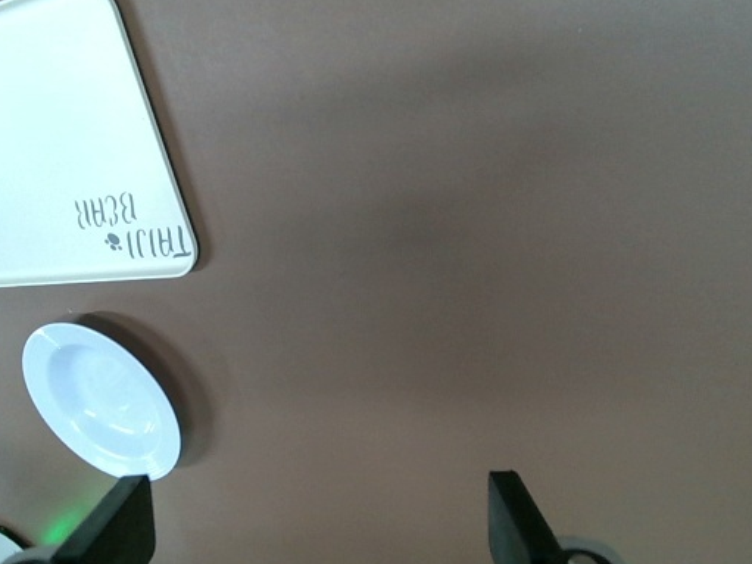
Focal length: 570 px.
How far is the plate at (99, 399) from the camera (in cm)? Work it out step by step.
Physical size ≈ 21.9 cm
Edges: (33, 333), (170, 470)
Apparent size = √((170 - 33)² + (470 - 333)²) = 194 px
Distance from the camera = focal length · physical size / apparent size = 570 · 21.9 / 194 = 64.3 cm
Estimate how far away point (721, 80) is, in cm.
33.3
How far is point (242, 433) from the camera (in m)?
0.628
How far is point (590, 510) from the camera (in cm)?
50.0
